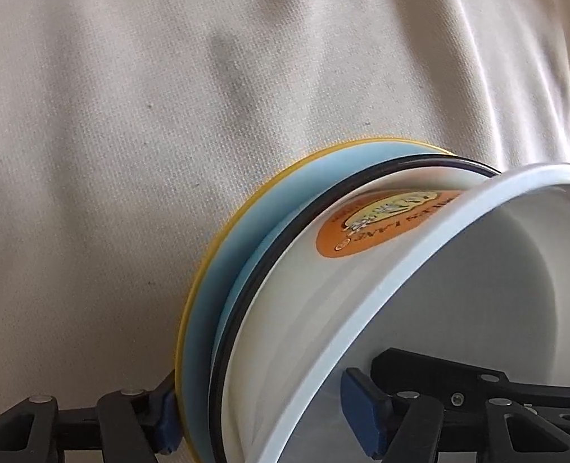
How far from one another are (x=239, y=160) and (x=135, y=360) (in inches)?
3.94

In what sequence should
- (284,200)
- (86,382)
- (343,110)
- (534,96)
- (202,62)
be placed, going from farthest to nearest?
(534,96) → (343,110) → (202,62) → (86,382) → (284,200)

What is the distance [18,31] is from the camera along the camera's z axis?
0.157 m

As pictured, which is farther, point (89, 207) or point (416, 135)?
point (416, 135)

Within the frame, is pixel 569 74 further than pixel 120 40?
Yes

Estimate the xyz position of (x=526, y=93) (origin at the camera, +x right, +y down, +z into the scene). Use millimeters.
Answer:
(171, -101, 251)

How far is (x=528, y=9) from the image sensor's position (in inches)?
10.34

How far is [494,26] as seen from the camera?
0.246 meters

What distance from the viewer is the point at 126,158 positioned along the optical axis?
17.2 centimetres

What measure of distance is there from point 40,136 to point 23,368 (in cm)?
10.4

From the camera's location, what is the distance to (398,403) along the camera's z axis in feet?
0.309

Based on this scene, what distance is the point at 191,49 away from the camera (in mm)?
182

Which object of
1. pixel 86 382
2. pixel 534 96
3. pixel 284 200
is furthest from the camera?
pixel 534 96

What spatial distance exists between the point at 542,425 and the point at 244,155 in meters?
0.157

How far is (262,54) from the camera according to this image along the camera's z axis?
0.627 ft

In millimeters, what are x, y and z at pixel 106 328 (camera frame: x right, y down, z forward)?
(-77, 41, 167)

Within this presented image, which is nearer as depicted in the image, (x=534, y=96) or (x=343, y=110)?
(x=343, y=110)

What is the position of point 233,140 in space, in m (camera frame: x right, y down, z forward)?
(-0.023, -0.041, 0.187)

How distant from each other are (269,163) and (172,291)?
0.236ft

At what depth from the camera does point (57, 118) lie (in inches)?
6.41

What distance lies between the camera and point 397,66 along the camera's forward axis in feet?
0.709

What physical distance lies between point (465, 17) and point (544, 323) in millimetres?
188

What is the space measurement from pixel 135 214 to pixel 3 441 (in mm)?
119
